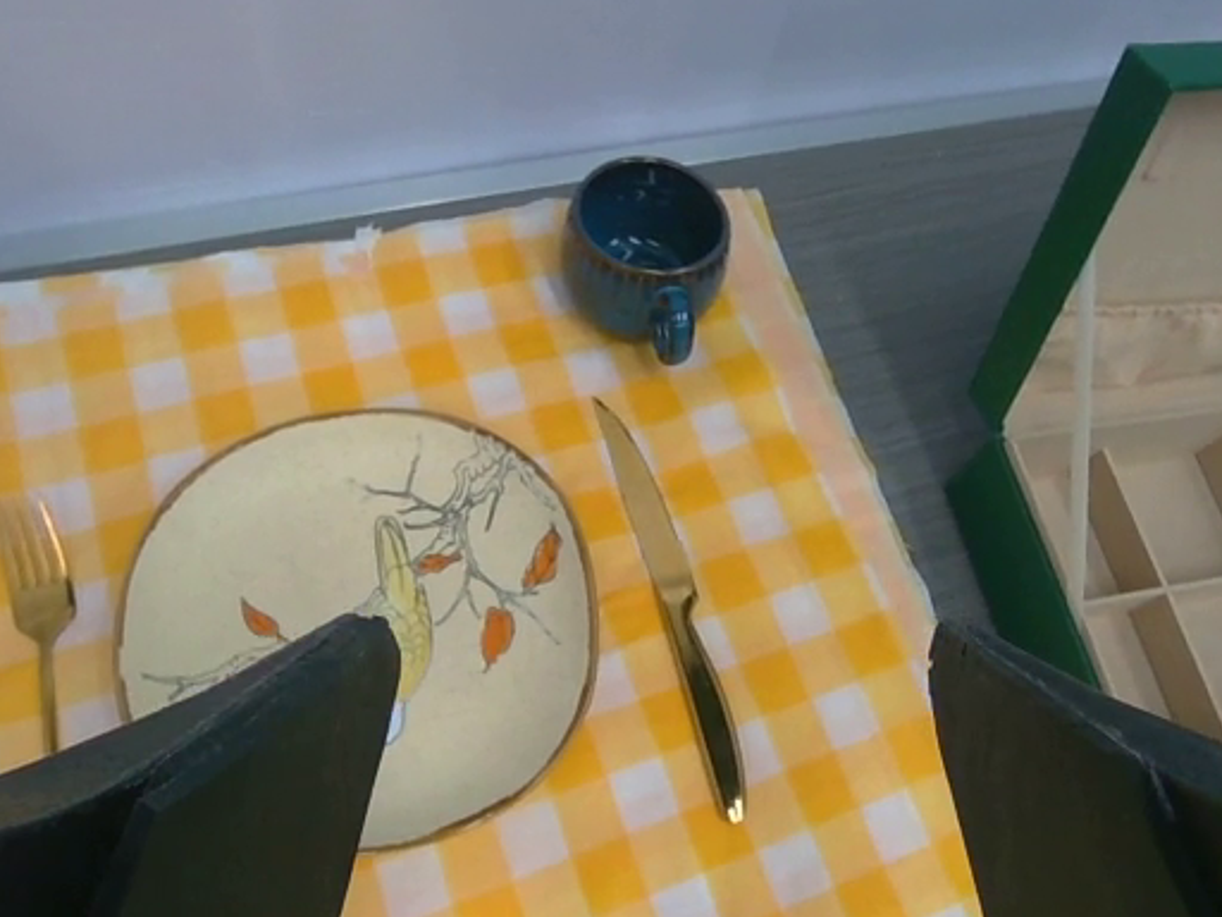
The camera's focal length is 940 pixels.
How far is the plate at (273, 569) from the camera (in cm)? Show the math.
True span ≈ 19.8 cm
Edges: (168, 500), (577, 723)
Apparent span = √((577 − 168)² + (723 − 500)²) = 466 px
Distance = focal length × true span ÷ apparent span = 940 × 19.8 ÷ 466 = 39.9 cm
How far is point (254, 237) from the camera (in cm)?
49.2
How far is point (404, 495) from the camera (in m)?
0.430
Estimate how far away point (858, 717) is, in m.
0.429
